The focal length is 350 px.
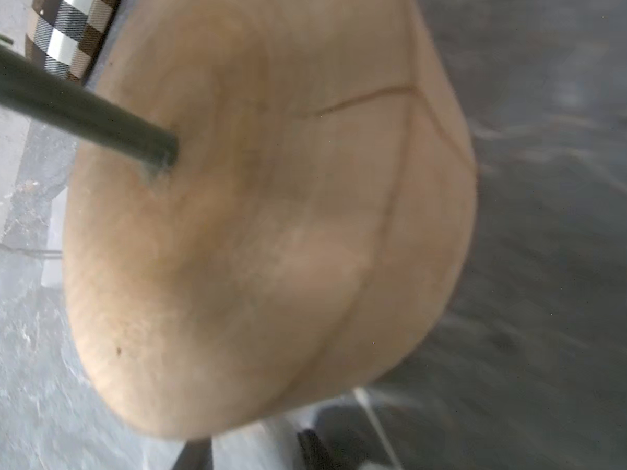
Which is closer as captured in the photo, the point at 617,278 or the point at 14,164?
the point at 617,278

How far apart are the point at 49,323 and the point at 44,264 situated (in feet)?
0.145

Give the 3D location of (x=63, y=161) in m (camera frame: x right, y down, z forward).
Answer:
(-0.179, -0.049, 0.226)

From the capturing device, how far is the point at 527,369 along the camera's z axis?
0.247 ft

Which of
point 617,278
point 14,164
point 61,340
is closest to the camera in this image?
point 617,278

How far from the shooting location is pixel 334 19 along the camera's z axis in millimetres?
61

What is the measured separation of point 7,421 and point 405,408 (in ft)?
0.925

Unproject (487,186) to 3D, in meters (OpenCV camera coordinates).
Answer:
(0.037, -0.010, 0.085)

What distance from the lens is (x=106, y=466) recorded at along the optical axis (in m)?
0.141

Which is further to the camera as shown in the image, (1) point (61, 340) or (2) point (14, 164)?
(2) point (14, 164)

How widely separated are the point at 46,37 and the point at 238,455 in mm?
251

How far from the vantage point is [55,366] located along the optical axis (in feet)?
0.599

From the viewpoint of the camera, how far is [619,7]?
80mm

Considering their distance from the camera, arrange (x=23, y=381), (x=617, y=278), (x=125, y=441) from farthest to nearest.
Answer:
(x=23, y=381)
(x=125, y=441)
(x=617, y=278)

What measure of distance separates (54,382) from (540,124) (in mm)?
243

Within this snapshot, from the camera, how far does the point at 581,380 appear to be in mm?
71

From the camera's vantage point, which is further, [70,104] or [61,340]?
[61,340]

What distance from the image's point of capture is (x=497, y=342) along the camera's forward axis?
7.8 cm

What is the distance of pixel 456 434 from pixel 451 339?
18mm

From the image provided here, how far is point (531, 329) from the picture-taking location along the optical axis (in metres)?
0.076

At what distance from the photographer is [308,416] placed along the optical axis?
9.6 centimetres

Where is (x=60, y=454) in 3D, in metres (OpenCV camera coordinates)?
(-0.135, 0.110, 0.164)

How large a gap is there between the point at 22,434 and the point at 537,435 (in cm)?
27.3
